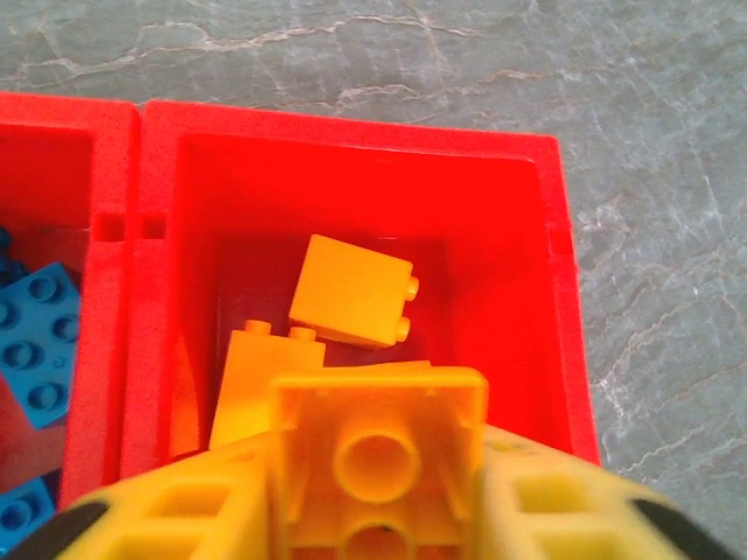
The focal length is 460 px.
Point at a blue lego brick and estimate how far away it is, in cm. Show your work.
Position in the image: (40, 306)
Opposite edges: (40, 270), (40, 427)
Size in the image = 427 - 270 = 157 px
Actual size ≈ 5.1 cm
Distance from the camera = focal length × actual size / size in the image = 460 × 5.1 / 157 = 14.9 cm
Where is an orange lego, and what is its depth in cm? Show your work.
Position in the image: (354, 291)
Opposite edges: (299, 280), (402, 309)
Size in the image = √((402 - 299)² + (309 - 280)²) = 107 px
Actual size ≈ 3.7 cm
Distance from the camera = focal length × actual size / size in the image = 460 × 3.7 / 107 = 15.9 cm
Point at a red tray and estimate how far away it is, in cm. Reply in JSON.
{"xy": [239, 183], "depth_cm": 14.1}
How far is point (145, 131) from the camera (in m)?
0.115
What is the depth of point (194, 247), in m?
0.132
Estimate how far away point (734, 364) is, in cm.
22.8
